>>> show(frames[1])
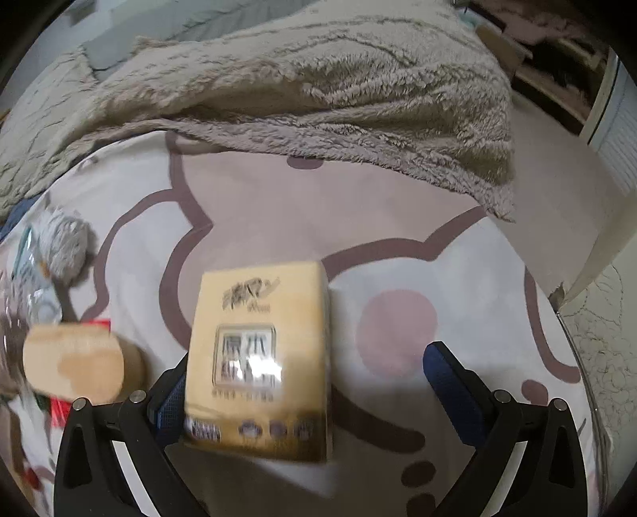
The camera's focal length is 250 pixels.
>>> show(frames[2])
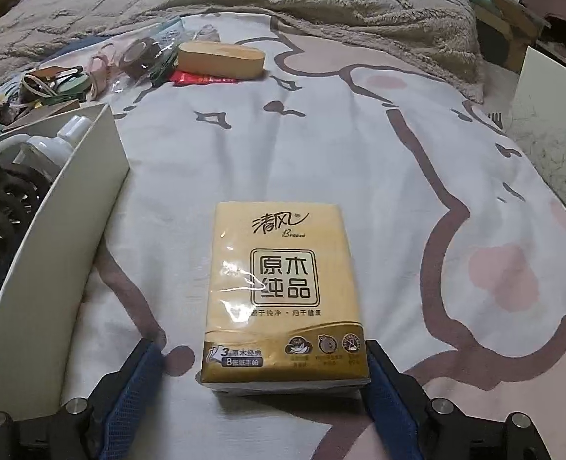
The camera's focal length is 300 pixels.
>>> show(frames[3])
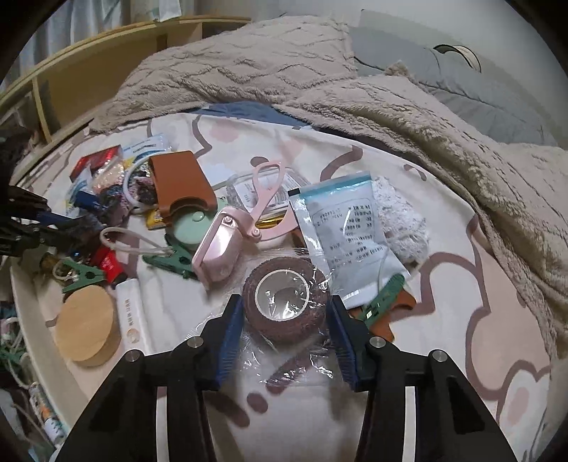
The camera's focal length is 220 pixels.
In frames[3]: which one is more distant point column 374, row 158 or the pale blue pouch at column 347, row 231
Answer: I think point column 374, row 158.
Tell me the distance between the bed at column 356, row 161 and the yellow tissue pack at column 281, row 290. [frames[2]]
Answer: Looks like 11.4 centimetres.
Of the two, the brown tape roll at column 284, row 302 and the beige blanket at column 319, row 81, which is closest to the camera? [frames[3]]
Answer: Should be the brown tape roll.
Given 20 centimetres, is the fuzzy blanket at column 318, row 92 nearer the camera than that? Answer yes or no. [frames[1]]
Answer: yes
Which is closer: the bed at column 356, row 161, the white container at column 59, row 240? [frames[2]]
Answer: The white container sits closer.
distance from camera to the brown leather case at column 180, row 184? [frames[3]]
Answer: It's roughly 16.1 centimetres from the lens.
